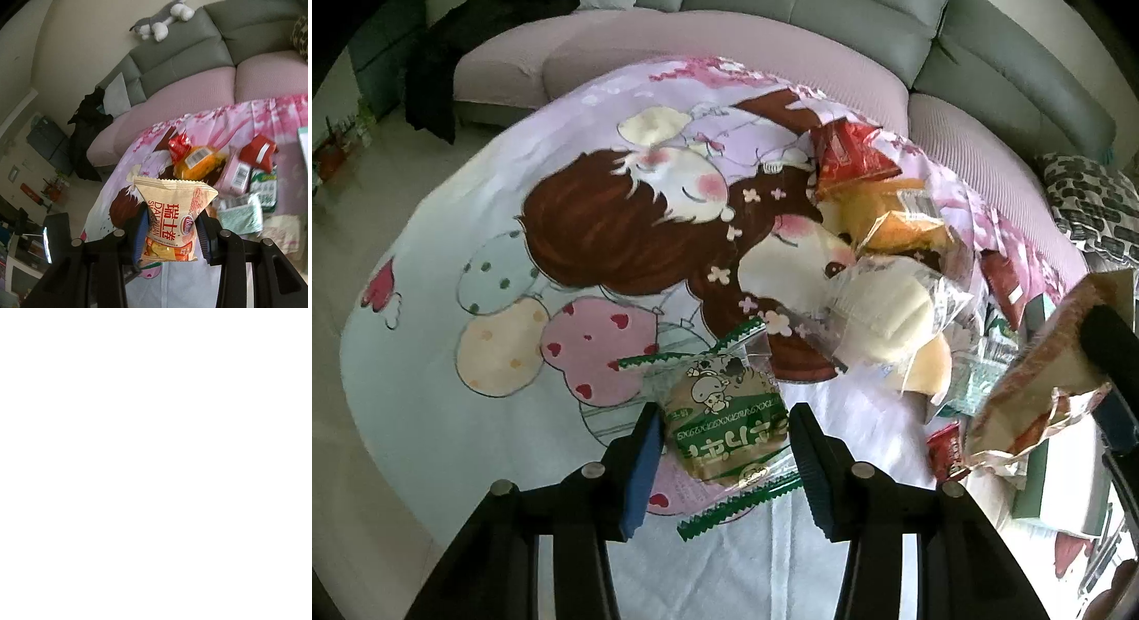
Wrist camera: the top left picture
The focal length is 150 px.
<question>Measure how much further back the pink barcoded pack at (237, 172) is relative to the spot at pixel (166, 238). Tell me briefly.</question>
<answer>95mm, approximately.</answer>
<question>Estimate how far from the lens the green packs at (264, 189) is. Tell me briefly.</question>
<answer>Maybe 151mm.</answer>
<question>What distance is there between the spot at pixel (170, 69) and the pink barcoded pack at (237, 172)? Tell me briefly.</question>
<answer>About 978mm.</answer>
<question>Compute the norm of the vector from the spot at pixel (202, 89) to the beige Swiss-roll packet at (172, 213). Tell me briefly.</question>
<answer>635mm or so.</answer>
